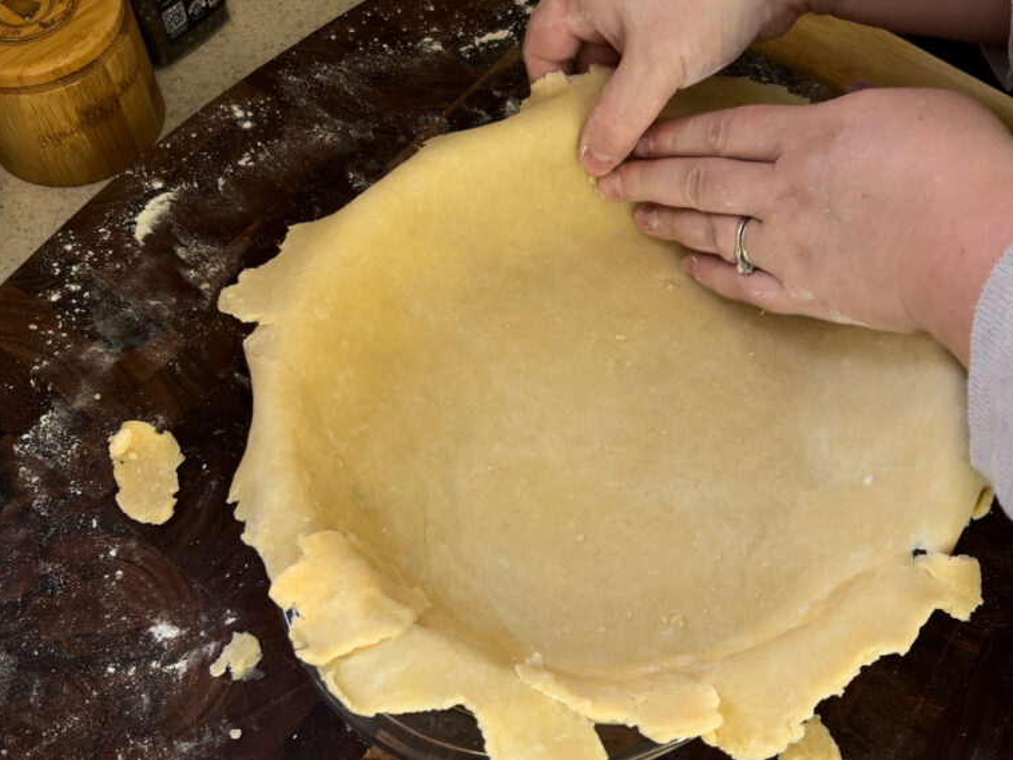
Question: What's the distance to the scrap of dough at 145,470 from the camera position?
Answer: Depth: 59.4 centimetres.

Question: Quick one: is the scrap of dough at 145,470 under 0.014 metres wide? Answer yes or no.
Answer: no

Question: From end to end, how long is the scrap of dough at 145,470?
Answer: About 4.2 centimetres.

